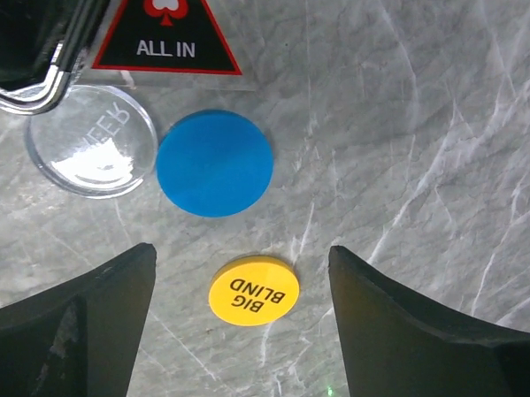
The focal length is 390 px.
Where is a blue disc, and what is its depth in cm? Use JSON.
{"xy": [215, 159], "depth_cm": 16.3}
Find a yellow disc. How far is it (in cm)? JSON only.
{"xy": [254, 293], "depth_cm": 21.1}
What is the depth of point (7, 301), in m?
0.200
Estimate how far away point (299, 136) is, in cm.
16.8
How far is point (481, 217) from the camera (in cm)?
20.8
